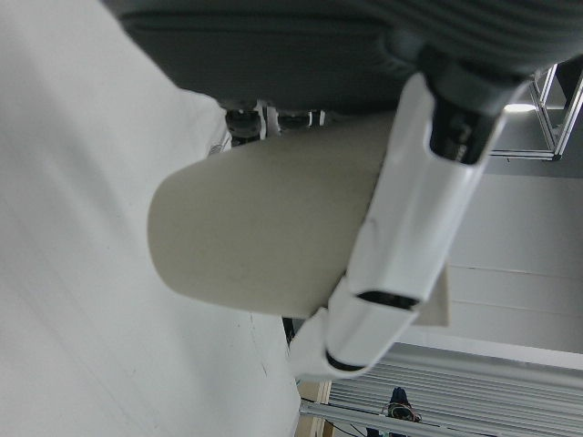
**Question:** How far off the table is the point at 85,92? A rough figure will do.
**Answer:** 0 cm

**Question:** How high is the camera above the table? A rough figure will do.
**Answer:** 25 cm

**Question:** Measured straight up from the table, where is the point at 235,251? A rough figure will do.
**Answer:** 20 cm

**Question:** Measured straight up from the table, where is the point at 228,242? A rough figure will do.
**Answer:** 19 cm

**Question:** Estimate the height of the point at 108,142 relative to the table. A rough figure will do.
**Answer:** 0 cm

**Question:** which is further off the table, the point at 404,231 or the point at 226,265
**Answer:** the point at 404,231

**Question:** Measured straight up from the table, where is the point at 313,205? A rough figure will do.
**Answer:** 22 cm

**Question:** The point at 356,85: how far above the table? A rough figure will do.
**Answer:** 23 cm

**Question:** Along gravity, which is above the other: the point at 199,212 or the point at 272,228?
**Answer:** the point at 272,228

